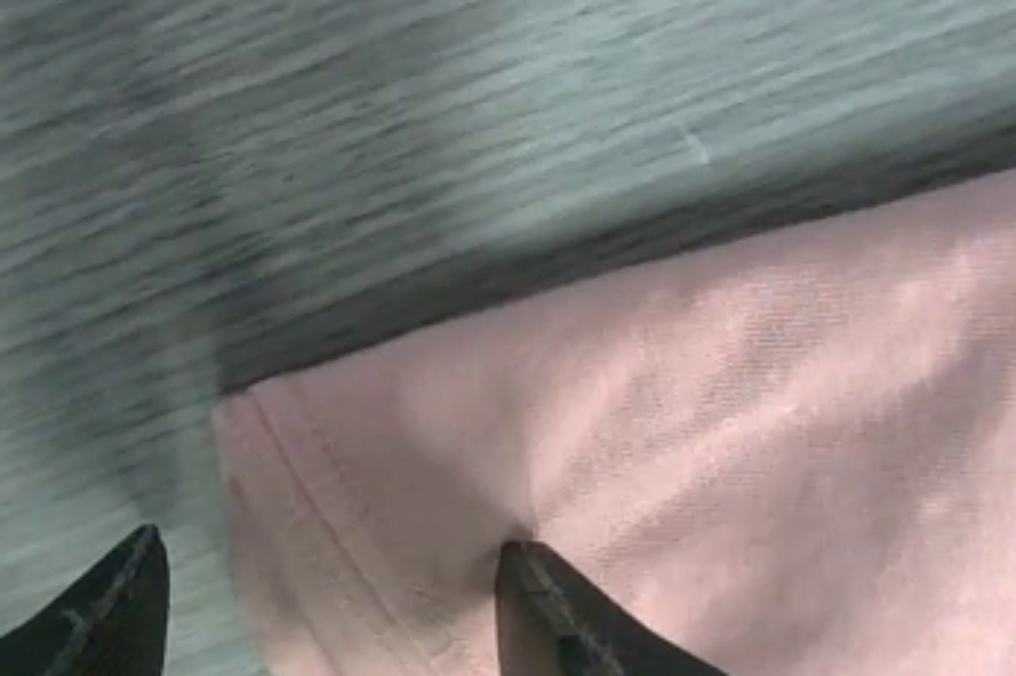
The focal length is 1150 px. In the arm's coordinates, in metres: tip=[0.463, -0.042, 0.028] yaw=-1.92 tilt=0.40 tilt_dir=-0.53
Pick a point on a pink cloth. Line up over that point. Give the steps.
Pink cloth: pixel (938, 463)
Spot straight below the gripper: (340, 553)
Error right in the image: about 0.072 m
Error up in the image: about 0.016 m
Image right, in the arm's axes = (cos(yaw), sin(yaw)) = (cos(-1.92), sin(-1.92)) = (-0.342, -0.940)
Image up, in the arm's axes = (-sin(yaw), cos(yaw)) = (0.940, -0.342)
Move = error right * image right + error up * image up = 0.072 * (-0.342, -0.940) + 0.016 * (0.940, -0.342) = (-0.010, -0.073) m
New position = tip + move = (0.463, -0.042) + (-0.010, -0.073) = (0.453, -0.115) m
Distance to move = sqrt((-0.010)^2 + (-0.073)^2) = 0.074 m
Already lined up (within 0.02 m)? 0.074 >= 0.02, so no
